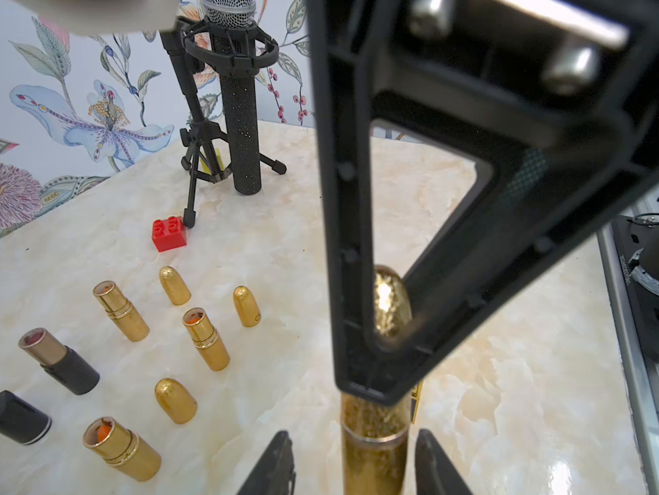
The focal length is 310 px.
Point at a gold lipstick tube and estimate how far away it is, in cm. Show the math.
Location: (115, 303)
Endpoints: (98, 284), (144, 337)
Span in pixels = sqrt((144 - 98)^2 + (337 - 284)^2) = 70 px
Physical span: about 5.9 cm
Distance = focal length * physical span / span in pixels = 310 * 5.9 / 70 = 26.1 cm
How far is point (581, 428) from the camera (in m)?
0.231
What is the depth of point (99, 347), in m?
0.291
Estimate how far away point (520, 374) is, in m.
0.262
